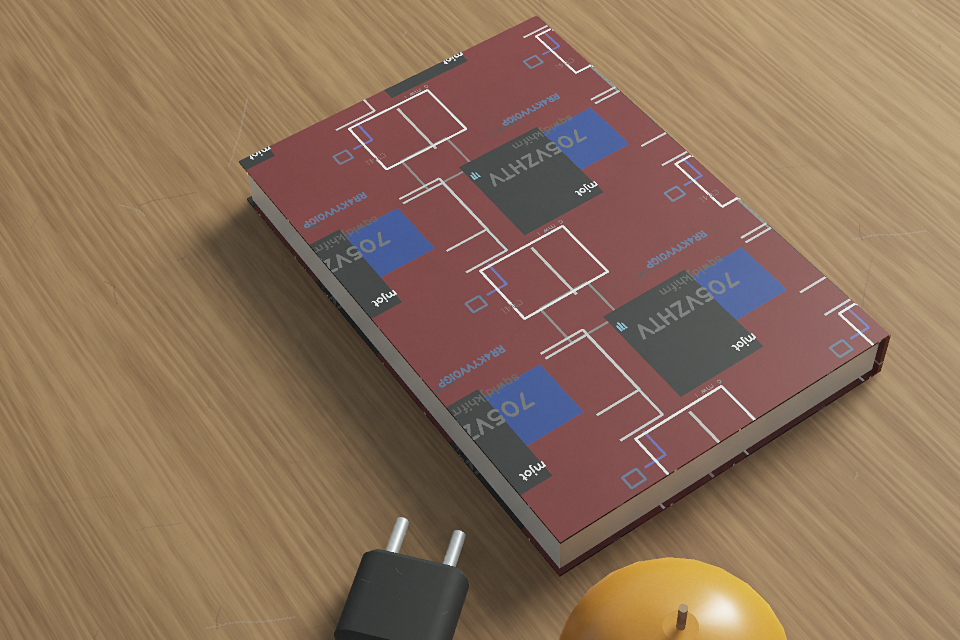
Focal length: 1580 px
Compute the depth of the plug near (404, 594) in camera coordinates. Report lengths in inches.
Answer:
19.0 inches
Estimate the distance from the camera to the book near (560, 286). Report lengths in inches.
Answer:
21.6 inches
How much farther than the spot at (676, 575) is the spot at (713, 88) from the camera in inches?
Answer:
8.1 inches
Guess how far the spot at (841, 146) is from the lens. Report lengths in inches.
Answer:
24.3 inches
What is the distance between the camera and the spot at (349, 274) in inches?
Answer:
21.9 inches
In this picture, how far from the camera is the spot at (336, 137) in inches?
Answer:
23.6 inches
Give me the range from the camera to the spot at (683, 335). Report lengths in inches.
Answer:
21.0 inches
